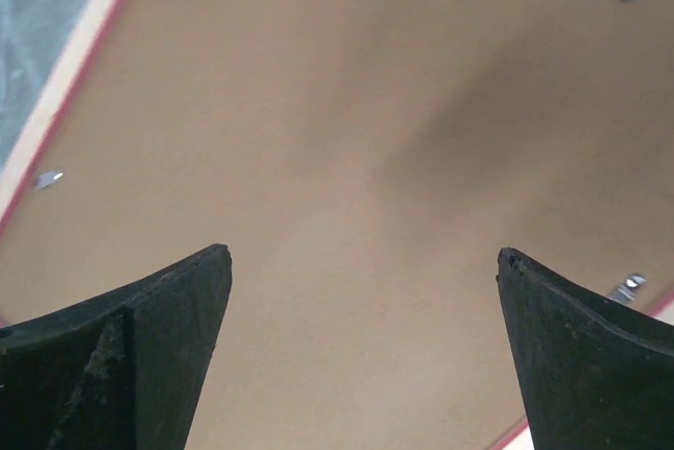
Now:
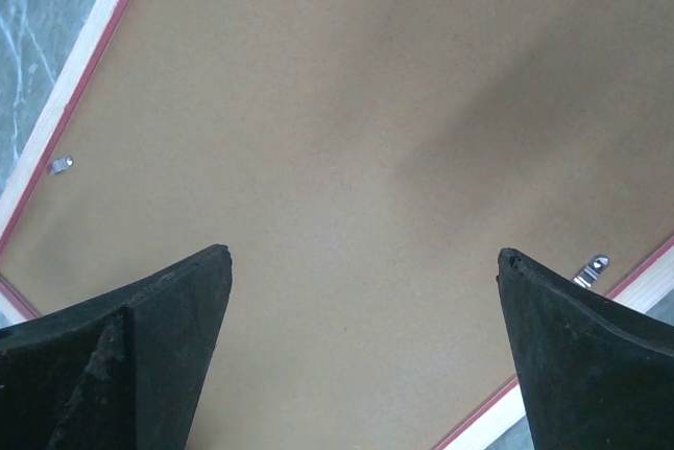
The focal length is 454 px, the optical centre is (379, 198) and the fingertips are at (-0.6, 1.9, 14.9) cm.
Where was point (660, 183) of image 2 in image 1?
out of view
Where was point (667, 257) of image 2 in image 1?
out of view
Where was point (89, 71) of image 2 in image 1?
[79, 77]
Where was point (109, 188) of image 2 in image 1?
[101, 203]
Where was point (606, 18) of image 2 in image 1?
[645, 26]
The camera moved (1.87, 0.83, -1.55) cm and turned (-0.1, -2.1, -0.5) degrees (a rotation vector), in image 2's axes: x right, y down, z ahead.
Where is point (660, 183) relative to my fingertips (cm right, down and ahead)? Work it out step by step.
In image 1: out of view, so can't triangulate
Depth by eye ≈ 21.4 cm
Right of the camera ≈ 13.4 cm
Down from the camera ≈ -0.7 cm
From the fingertips = (right, down, depth) - fingertips = (13.4, -0.7, 21.4) - (-0.6, 1.9, 14.9) = (14.0, -2.6, 6.5) cm
If I closed now, would that point be between the fingertips? no
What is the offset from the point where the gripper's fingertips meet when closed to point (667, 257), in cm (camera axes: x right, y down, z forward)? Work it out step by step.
In image 1: out of view, so can't triangulate
Depth by eye ≈ 21.2 cm
Right of the camera ≈ 13.6 cm
Down from the camera ≈ 2.8 cm
From the fingertips = (right, down, depth) - fingertips = (13.6, 2.8, 21.2) - (-0.6, 1.9, 14.9) = (14.2, 0.9, 6.3) cm
If I closed now, would that point be between the fingertips? no
